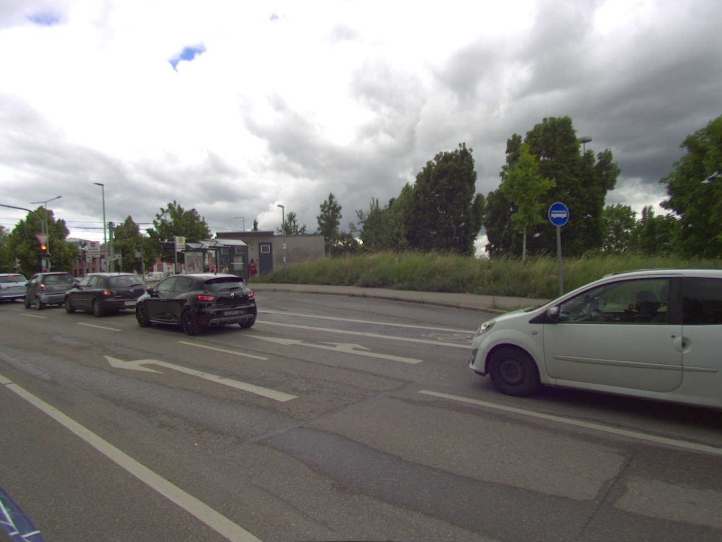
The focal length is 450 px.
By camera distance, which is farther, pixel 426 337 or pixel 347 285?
pixel 347 285

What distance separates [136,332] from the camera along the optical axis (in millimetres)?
11143

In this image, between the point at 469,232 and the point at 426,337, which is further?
the point at 469,232

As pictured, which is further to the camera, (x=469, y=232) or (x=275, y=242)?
(x=275, y=242)

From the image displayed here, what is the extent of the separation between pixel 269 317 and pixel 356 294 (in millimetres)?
6171

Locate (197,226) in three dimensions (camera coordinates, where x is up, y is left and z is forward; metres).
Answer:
(3.90, 14.63, 40.07)

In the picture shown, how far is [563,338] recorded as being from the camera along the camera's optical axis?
4.88 metres

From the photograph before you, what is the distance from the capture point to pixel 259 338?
9792 mm

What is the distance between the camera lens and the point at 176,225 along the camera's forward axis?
38.8m

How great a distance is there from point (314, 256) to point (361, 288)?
15.0 meters

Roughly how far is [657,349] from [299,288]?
20.4 meters

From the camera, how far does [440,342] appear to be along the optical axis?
8.87 metres

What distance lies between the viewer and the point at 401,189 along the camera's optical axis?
4479 cm

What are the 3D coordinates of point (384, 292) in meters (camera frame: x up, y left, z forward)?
(-0.92, -1.02, 19.86)

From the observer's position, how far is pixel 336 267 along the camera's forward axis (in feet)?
87.0

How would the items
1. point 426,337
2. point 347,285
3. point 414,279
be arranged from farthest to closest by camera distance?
point 347,285, point 414,279, point 426,337

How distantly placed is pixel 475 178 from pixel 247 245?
59.2 ft

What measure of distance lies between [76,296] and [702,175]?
2545 cm

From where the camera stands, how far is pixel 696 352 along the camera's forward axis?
4.14 meters

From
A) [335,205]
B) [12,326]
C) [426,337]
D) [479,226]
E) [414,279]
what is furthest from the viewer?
[479,226]

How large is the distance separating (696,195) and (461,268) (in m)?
9.97

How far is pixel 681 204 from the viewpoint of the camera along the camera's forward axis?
67.7 feet

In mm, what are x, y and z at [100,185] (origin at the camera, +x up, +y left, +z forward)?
(6502, 20495, 35035)
